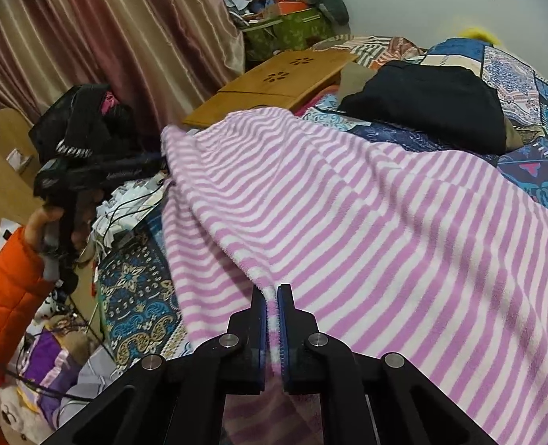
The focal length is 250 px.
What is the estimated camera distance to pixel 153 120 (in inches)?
49.44

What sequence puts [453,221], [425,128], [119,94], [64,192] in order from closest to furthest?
1. [453,221]
2. [64,192]
3. [425,128]
4. [119,94]

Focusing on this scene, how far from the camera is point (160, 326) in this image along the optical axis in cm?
17.5

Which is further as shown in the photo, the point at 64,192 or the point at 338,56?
the point at 338,56

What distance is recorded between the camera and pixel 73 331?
0.40 meters

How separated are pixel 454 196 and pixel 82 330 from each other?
0.72m

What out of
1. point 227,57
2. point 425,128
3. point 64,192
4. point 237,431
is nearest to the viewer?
point 237,431

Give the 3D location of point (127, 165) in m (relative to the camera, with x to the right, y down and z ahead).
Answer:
(-0.131, -0.053, 0.189)

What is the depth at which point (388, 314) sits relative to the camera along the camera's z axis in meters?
0.11

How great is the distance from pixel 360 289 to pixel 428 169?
0.473ft

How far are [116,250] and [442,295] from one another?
0.32 metres

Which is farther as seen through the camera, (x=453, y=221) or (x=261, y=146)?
(x=261, y=146)

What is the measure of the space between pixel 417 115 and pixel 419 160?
0.12m

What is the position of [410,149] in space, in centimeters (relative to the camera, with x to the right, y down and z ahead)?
(17.4, -9.4, 26.9)

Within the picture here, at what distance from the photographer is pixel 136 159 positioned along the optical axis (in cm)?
19.5

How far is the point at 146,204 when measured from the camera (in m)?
0.61

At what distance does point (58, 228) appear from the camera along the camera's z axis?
0.18 m

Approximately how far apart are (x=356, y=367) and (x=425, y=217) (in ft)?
0.39

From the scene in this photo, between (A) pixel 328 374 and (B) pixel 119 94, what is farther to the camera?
(B) pixel 119 94

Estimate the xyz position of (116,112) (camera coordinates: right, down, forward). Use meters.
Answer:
(-0.731, -0.525, 0.893)

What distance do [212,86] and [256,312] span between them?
164.5 centimetres

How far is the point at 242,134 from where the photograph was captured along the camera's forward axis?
0.873ft

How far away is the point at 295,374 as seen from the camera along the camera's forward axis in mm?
62
